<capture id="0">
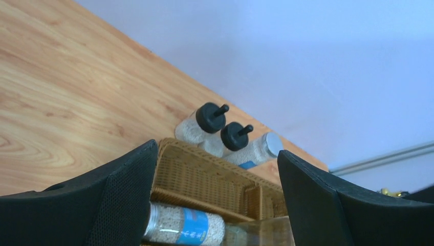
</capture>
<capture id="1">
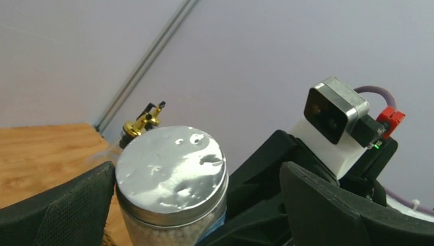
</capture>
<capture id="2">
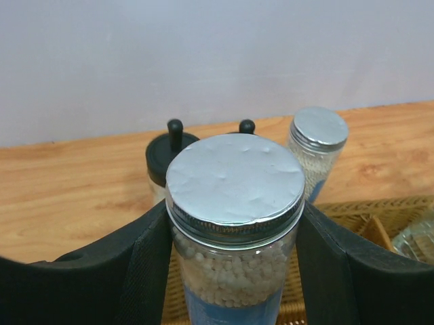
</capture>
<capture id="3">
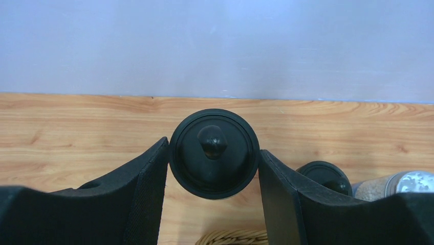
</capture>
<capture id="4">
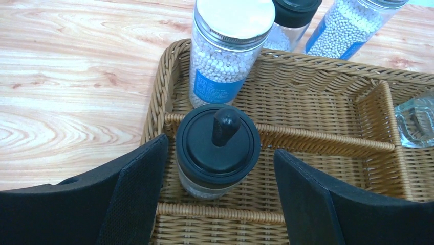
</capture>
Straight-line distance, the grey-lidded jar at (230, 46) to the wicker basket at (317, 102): 20.8 cm.
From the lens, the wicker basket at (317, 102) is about 31.2 cm away.
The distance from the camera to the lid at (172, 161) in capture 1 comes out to 14.3 cm.
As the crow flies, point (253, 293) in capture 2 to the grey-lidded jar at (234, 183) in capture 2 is 4.9 cm.
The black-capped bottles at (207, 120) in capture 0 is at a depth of 43.1 cm.
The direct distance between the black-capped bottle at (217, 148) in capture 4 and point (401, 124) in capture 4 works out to 27.2 cm.
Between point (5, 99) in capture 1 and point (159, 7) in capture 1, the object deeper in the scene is point (159, 7) in capture 1.
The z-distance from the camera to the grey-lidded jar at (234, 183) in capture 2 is 11.4 cm.
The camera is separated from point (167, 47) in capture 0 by 54.8 cm.
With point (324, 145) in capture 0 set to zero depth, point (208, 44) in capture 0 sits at -29.6 cm.
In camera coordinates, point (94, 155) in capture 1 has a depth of 75.9 cm.
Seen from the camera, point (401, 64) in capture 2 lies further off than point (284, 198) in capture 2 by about 39.6 cm.
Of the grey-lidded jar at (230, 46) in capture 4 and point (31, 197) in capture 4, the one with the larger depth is the grey-lidded jar at (230, 46) in capture 4.
